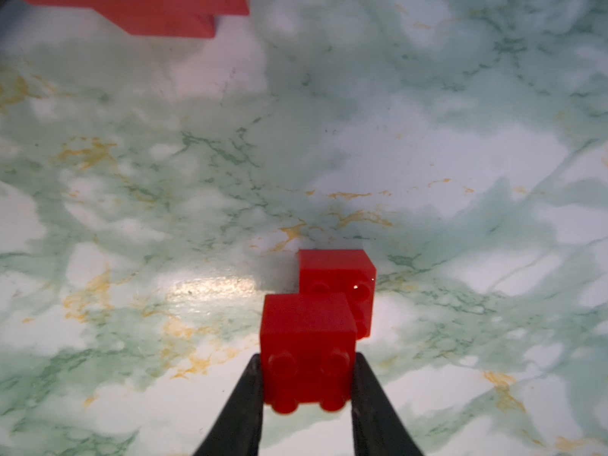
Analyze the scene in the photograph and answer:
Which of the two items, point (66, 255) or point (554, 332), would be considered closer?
point (66, 255)

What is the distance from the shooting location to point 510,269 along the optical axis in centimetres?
13.2

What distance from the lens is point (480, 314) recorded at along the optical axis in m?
0.138

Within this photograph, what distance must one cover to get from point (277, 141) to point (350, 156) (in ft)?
0.105

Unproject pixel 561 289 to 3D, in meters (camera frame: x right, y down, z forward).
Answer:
(0.135, 0.030, 0.137)

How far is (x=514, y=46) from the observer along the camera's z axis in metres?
0.104

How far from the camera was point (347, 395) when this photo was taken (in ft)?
0.281

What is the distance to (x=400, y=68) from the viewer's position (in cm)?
10.3

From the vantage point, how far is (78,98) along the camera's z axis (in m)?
0.098

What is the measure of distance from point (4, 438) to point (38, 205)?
0.425 feet

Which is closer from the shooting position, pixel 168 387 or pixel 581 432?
pixel 168 387

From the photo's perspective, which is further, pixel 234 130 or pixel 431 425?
pixel 431 425

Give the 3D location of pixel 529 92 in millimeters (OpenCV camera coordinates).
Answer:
(96, -54, 109)

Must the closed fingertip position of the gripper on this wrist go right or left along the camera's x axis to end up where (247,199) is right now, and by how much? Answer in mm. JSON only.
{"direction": "left", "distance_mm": 24}

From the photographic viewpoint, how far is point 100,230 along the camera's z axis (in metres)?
0.113

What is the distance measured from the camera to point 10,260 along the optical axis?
0.372 feet

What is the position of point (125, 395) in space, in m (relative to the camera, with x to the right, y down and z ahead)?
(-0.097, 0.084, 0.137)

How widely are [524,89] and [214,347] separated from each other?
18.1 centimetres

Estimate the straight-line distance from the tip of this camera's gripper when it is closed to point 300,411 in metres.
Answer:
0.072

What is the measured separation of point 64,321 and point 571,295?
260mm

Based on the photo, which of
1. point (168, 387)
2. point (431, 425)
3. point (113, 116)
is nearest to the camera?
point (113, 116)

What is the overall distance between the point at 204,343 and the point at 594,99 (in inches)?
8.18

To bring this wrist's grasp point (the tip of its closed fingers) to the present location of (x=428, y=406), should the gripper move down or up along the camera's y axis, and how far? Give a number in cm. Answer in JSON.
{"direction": "down", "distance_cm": 4.9}

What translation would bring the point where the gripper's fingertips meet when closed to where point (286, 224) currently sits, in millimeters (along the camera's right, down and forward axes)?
(-7, -51, 22)

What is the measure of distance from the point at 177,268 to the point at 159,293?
0.016 metres

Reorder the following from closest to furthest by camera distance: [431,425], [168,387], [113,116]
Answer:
[113,116] → [168,387] → [431,425]

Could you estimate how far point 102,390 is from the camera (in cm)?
13.5
